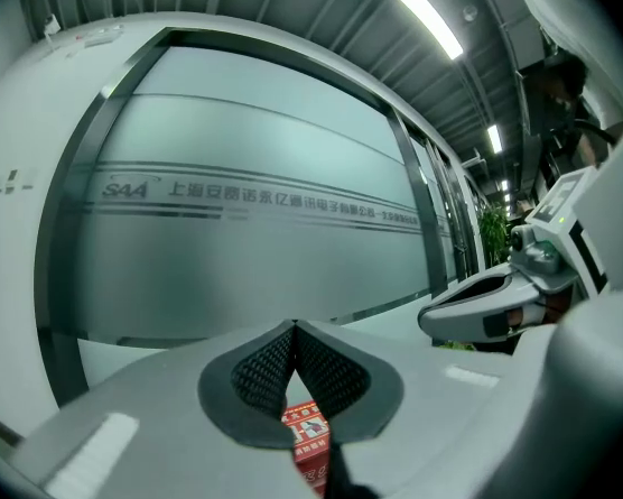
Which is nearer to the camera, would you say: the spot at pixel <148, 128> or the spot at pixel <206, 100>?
the spot at pixel <148, 128>

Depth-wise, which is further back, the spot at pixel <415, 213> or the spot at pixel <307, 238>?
the spot at pixel <415, 213>

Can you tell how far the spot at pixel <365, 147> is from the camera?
about 1.034 metres

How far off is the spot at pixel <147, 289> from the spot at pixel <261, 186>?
about 0.549 metres

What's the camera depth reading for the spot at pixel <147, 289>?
about 0.379 metres

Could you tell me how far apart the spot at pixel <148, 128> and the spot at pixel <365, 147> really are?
about 1.240 metres

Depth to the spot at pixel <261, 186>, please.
about 0.619 metres

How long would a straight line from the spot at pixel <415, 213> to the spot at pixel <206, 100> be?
about 1.524 metres

